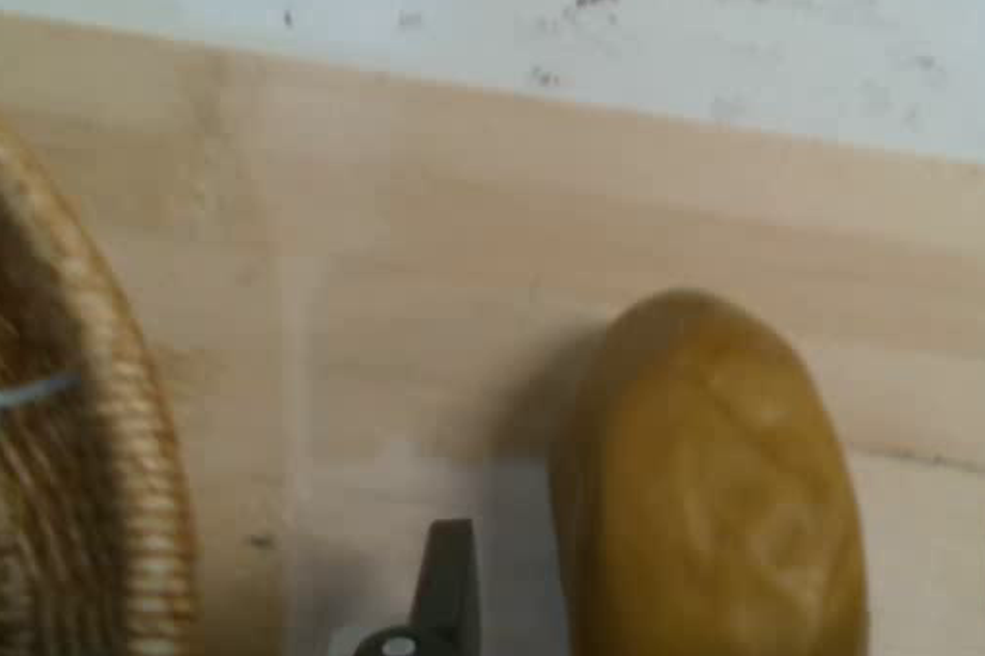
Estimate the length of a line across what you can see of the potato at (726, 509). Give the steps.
True span ≈ 5.0 cm
Endpoints: (557, 528), (853, 496)
Span in pixels = √((853 - 557)² + (528 - 496)²) = 298 px
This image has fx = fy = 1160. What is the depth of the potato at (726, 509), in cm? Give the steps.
Distance = focal length · true span / span in pixels = 1160 · 5.0 / 298 = 19.5 cm
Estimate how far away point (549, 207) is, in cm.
26.1
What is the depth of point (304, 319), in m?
0.251
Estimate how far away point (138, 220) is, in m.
0.253
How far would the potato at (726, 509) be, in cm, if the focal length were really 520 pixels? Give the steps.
Distance = focal length · true span / span in pixels = 520 · 5.0 / 298 = 8.7 cm
